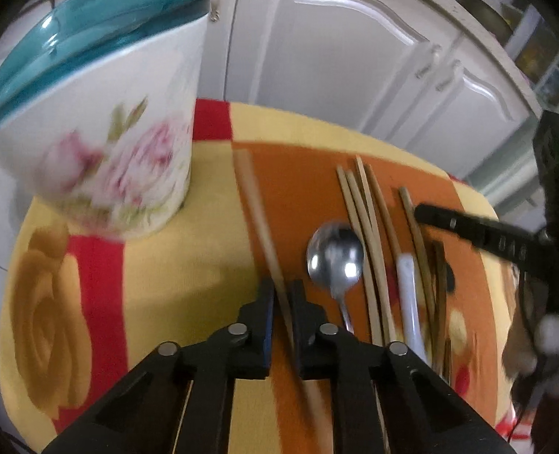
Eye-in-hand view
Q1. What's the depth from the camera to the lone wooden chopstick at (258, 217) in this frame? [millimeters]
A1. approx. 142 millimeters

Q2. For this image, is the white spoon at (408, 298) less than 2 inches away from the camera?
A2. no

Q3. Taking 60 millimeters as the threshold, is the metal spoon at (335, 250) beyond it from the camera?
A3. yes

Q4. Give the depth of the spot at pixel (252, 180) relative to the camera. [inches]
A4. approx. 6.0 inches

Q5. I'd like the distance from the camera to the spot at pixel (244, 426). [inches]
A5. approx. 3.3 inches

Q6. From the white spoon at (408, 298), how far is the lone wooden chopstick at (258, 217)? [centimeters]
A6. approx. 11.7 centimeters

